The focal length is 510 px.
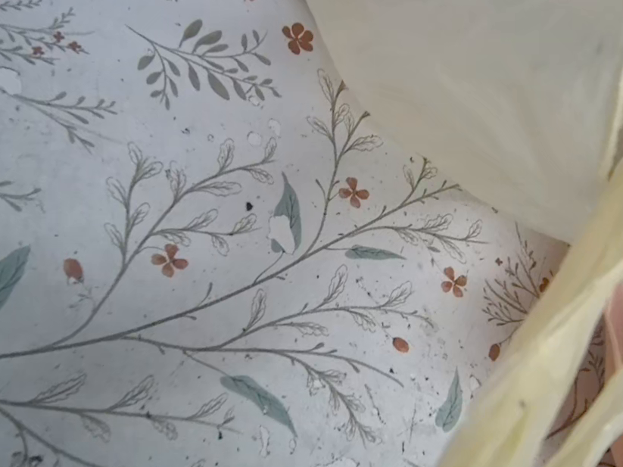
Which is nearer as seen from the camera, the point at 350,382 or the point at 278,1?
the point at 350,382

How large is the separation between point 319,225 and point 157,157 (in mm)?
71

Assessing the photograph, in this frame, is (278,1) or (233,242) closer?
(233,242)

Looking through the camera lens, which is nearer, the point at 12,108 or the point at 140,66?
the point at 12,108

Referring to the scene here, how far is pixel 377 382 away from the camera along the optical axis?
0.210 metres

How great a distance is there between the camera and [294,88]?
0.811 ft

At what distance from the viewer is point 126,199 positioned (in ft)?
0.686

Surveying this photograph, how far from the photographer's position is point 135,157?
21.6cm

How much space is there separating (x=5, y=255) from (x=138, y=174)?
0.053m

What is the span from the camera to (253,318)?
0.677 ft

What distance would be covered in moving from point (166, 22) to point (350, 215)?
11.4 centimetres

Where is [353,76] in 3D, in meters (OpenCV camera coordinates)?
(0.021, -0.069, 0.242)

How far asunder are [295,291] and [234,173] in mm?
54

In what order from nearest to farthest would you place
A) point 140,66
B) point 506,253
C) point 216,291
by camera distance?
point 216,291 → point 140,66 → point 506,253

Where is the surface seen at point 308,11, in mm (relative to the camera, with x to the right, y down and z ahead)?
(0, -104, 265)

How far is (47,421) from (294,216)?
4.47 inches

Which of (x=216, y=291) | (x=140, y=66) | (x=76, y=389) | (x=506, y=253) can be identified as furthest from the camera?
(x=506, y=253)

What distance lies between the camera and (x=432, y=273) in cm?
23.5

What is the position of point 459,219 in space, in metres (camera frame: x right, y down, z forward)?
(0.075, -0.006, 0.249)

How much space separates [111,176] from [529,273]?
0.646ft

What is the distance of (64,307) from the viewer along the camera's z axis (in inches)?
7.51

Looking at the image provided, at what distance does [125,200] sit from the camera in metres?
0.209

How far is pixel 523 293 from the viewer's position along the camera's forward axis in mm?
245
